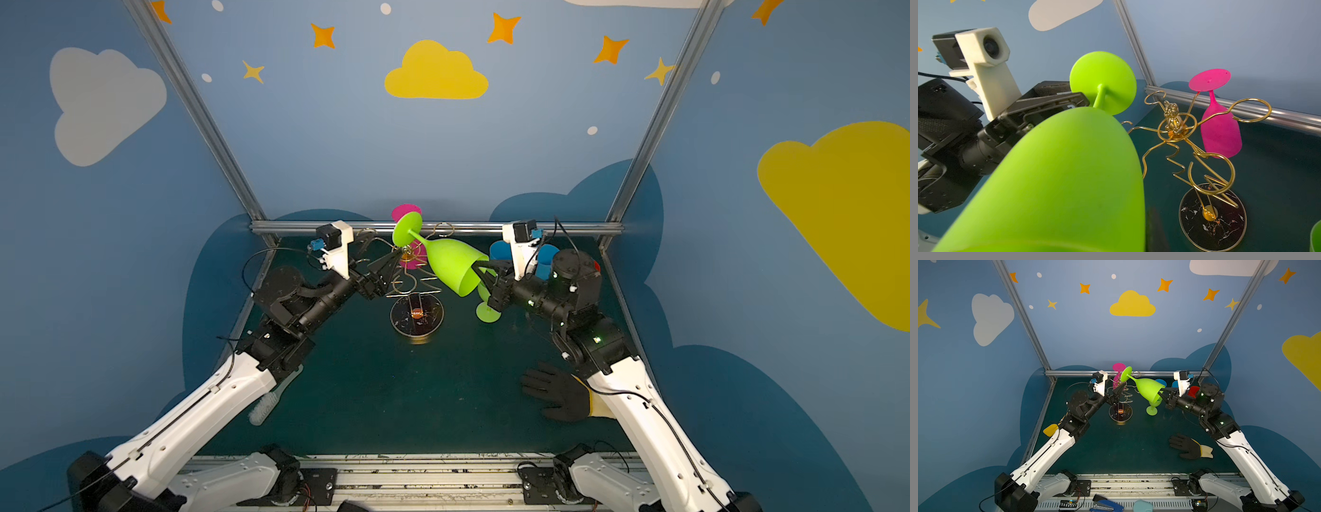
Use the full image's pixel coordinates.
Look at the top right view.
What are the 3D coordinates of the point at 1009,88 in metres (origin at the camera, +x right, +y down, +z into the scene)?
(-0.119, -0.040, 0.210)

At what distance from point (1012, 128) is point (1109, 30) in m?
0.69

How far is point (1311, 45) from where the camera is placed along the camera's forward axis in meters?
0.34

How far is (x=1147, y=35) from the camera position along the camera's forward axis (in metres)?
0.74

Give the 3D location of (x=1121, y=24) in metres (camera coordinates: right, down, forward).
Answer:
(0.012, -0.433, 0.787)

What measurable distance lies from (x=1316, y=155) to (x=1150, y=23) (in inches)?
25.91

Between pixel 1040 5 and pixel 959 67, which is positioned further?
pixel 1040 5

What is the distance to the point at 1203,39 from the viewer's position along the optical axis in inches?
21.23

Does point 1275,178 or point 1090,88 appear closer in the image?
point 1090,88

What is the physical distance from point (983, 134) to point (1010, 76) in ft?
0.21

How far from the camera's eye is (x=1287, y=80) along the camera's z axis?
0.41m

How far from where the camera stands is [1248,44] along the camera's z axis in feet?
1.43

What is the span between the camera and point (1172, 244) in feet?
1.44

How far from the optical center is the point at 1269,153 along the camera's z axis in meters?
0.46

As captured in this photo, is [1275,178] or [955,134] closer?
[955,134]

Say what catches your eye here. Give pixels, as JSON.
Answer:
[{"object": "pink plastic wine glass", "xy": [1221, 132]}]

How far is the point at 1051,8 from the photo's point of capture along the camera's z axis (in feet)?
2.13

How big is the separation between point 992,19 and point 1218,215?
2.742ft
